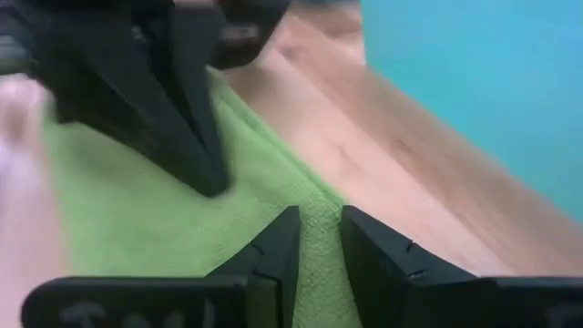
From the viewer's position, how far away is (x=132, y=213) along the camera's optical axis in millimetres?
137

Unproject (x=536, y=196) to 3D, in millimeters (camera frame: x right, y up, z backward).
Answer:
(98, -12, -118)

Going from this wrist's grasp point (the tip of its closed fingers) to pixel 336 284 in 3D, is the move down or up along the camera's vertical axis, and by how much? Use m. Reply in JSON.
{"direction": "down", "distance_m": 0.022}

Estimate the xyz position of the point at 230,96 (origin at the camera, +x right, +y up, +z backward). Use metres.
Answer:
(-0.036, 0.040, -0.171)

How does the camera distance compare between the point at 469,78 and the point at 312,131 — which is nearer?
the point at 469,78

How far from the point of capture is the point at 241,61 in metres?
0.189

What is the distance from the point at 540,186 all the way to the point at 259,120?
0.131 meters

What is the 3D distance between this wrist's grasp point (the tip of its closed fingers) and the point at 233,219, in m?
0.039

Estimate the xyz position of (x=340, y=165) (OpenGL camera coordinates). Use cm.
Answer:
(2.2, 0.0, -14.0)

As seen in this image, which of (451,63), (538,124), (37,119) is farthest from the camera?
(37,119)

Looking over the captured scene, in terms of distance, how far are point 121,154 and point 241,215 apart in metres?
0.082

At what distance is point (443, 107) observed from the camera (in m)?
0.151

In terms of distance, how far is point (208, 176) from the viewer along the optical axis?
0.421 feet

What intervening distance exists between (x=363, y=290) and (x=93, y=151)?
156 mm

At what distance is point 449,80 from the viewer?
0.141 m

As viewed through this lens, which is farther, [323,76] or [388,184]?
[323,76]

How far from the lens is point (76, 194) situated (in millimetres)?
148

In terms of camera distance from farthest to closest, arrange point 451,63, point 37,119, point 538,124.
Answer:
point 37,119
point 451,63
point 538,124

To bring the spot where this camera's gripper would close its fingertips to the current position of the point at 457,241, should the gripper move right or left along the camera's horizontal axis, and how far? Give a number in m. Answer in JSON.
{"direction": "right", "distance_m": 0.049}

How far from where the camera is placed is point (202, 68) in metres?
0.130

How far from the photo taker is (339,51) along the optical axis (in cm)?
21.0

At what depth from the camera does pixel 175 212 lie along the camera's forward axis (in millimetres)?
133

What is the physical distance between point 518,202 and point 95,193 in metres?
0.191

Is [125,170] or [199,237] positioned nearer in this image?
[199,237]

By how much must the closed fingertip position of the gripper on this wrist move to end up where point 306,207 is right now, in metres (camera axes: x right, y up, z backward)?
(-0.005, 0.001, -0.014)

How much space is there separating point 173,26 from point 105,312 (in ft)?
0.387

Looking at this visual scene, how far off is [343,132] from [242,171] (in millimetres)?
56
